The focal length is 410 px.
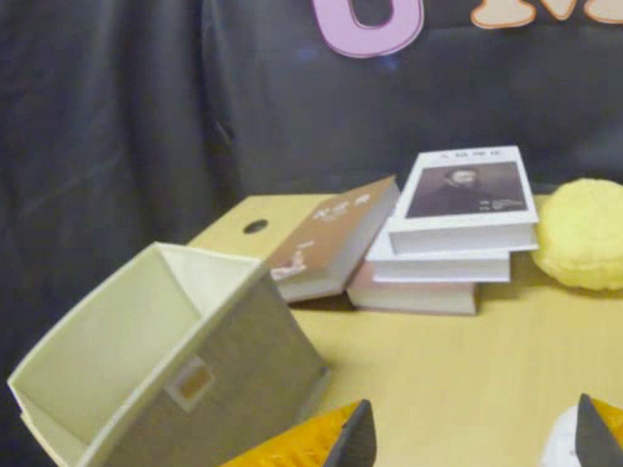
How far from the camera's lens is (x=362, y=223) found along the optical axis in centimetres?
57.3

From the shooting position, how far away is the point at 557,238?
0.38m

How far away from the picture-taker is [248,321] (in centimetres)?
33.9

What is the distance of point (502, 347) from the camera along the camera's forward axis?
366mm

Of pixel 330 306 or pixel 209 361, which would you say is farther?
pixel 330 306

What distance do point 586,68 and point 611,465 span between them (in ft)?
2.47

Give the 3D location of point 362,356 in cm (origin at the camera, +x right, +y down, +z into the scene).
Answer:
(4.9, 15.3, 42.8)

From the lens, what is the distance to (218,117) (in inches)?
42.86

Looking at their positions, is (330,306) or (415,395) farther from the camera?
(330,306)

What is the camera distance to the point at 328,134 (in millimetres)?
972

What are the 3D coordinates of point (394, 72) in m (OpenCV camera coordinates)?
(0.148, -0.393, 0.796)

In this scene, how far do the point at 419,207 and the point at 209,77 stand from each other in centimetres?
83.0

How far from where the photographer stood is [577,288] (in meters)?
0.40

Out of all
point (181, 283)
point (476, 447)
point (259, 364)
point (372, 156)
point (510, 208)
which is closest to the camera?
point (476, 447)

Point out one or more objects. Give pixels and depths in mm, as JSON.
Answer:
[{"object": "yellow round plush", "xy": [601, 234], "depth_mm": 349}, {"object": "wooden table", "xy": [618, 349], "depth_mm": 296}, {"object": "beige fabric storage box", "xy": [222, 367], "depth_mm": 312}]

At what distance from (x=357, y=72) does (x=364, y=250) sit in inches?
20.87

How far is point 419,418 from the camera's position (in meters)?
0.33

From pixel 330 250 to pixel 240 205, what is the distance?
0.56m
